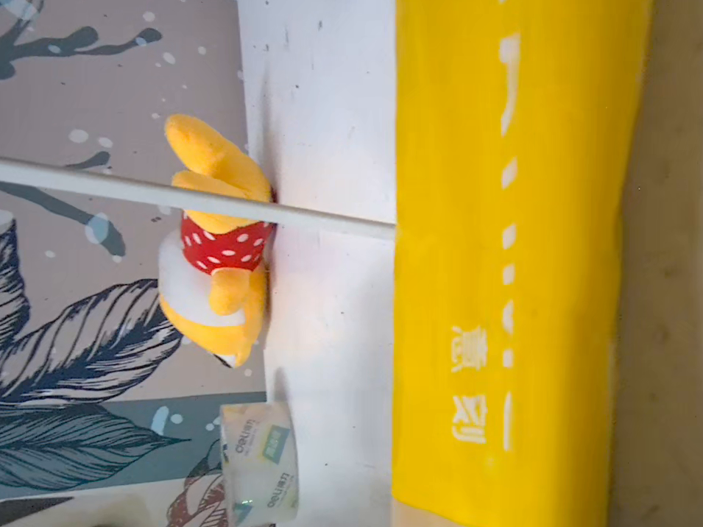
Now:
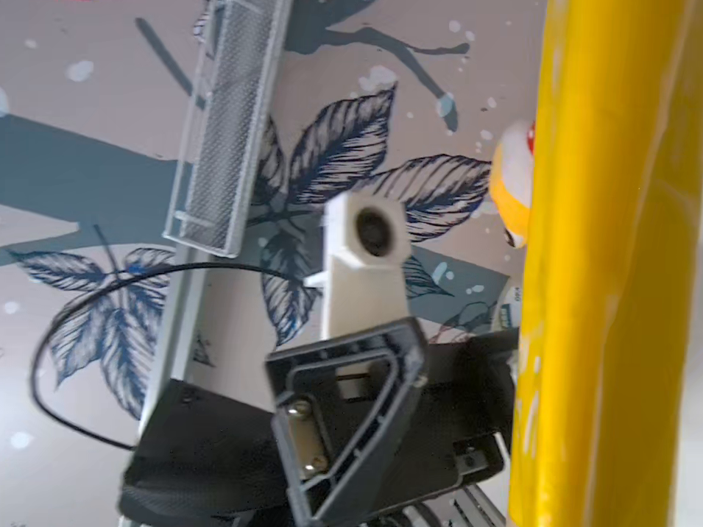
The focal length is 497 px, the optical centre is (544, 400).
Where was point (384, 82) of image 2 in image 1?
out of view
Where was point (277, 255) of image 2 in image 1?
out of view
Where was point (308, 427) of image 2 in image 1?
moved
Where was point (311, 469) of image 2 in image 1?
moved
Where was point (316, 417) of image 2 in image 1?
moved
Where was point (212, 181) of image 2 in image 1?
out of view
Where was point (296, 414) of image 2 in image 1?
moved
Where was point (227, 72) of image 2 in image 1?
out of view
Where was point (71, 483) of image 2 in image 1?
out of view
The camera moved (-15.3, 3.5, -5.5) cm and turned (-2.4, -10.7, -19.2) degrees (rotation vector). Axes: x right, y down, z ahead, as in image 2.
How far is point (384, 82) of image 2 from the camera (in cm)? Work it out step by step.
In image 1: out of view, so can't triangulate
Estimated depth ~ 60.1 cm
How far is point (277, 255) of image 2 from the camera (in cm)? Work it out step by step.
In image 1: out of view, so can't triangulate
Estimated depth ~ 58.8 cm
